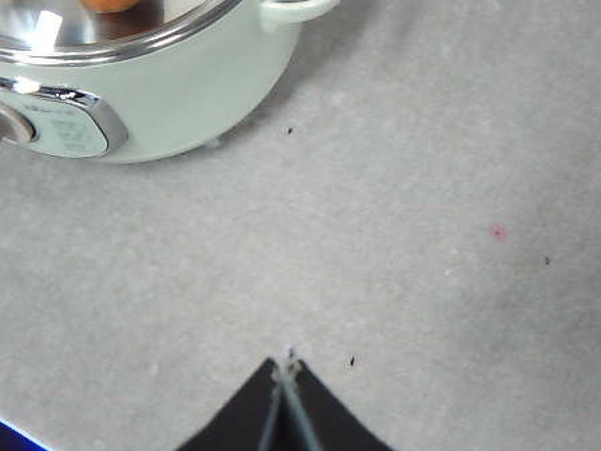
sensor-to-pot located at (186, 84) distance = 33.0 centimetres
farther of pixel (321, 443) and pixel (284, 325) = pixel (284, 325)
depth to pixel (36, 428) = 36.4 centimetres
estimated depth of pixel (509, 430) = 37.8 centimetres
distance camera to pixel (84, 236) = 40.1 centimetres
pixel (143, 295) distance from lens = 39.2 centimetres
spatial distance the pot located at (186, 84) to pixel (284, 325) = 16.3 centimetres
